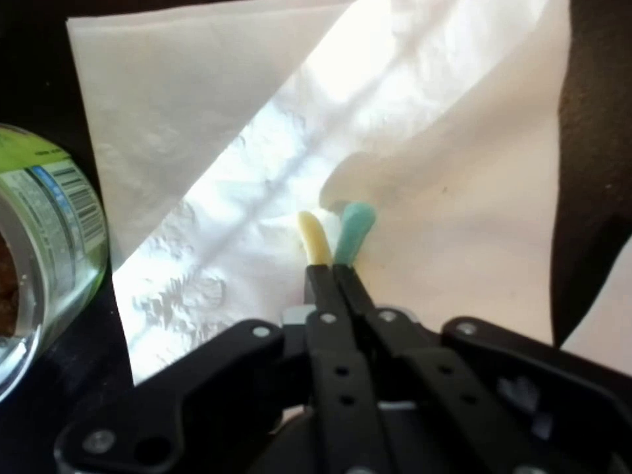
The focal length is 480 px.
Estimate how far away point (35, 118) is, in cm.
17.7
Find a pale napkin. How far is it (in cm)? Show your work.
Position in the image: (405, 122)
Opposite edges: (104, 199), (557, 156)
Size in the image = √((557 - 104)² + (199 - 156)²) = 455 px
Actual size ≈ 16.9 cm
Depth = focal length × actual size / size in the image = 480 × 16.9 / 455 = 17.8 cm
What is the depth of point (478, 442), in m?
0.076
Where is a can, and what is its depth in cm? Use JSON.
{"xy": [22, 176], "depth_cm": 13.7}
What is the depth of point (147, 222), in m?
0.184
